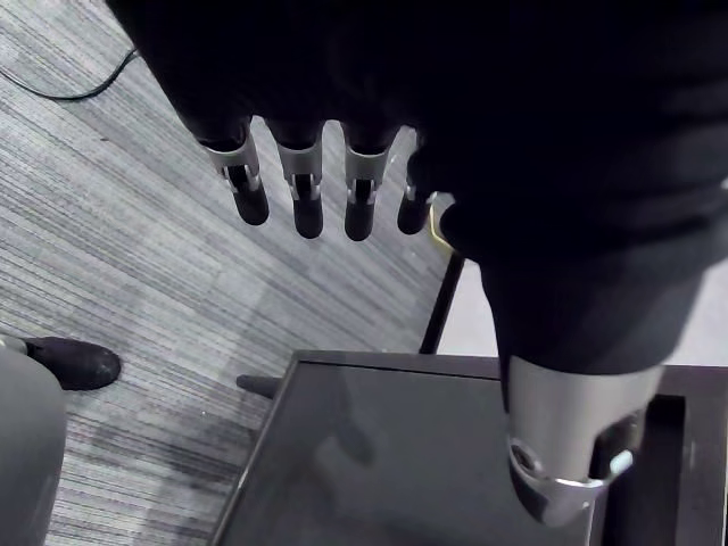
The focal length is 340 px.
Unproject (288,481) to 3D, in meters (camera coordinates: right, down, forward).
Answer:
(-0.086, 0.197, 0.342)

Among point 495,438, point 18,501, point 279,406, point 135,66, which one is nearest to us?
point 18,501

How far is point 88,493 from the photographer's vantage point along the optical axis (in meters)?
0.482

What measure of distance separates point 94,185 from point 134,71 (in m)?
0.207

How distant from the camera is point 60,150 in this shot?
50.2cm

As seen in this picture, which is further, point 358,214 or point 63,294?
point 63,294

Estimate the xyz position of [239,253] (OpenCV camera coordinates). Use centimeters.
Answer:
(-24.9, -5.5, 63.6)

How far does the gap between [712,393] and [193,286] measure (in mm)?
633

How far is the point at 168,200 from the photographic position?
0.577 m

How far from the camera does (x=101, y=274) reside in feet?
1.697

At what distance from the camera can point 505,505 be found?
18.8 centimetres

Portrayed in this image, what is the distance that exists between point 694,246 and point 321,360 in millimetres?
387

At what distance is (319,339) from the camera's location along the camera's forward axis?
72.5cm

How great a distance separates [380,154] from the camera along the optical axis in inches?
4.73

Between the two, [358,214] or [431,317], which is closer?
[358,214]

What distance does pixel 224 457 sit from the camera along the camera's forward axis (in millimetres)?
596

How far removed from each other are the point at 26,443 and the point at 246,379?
1.651ft

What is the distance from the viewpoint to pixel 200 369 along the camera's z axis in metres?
0.581

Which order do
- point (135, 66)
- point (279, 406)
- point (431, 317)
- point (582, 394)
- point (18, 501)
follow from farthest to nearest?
point (431, 317) → point (135, 66) → point (279, 406) → point (18, 501) → point (582, 394)

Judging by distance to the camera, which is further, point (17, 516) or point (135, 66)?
point (135, 66)

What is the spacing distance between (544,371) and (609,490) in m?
0.142

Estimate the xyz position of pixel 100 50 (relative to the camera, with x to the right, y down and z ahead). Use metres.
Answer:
(-0.433, -0.367, 0.538)

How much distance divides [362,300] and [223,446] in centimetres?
39.0
